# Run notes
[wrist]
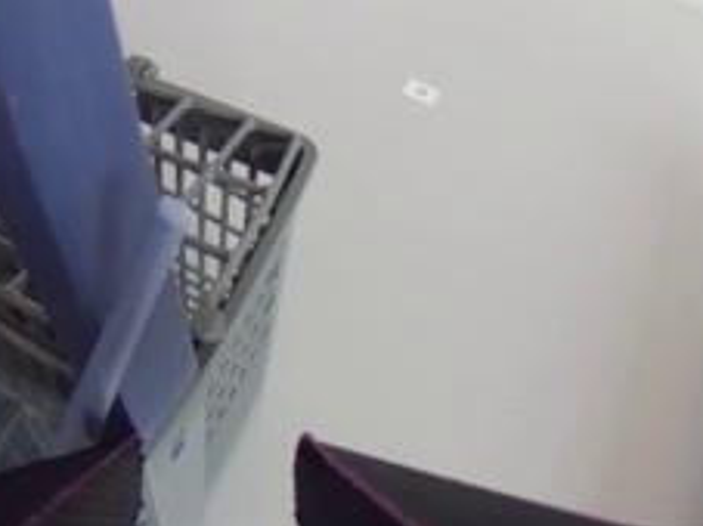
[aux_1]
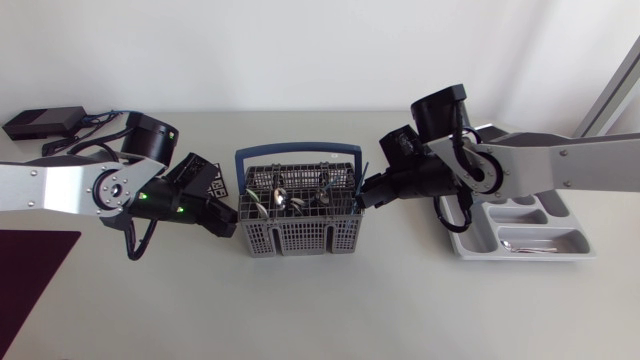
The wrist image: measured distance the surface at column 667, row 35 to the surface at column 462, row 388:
35.4cm.
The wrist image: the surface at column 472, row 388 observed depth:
26.9cm.
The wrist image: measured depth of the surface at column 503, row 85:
38.9cm.
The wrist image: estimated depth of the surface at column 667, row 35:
47.0cm.
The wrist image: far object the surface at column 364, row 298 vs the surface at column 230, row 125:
The surface at column 364, row 298.
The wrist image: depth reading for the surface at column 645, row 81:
42.3cm.
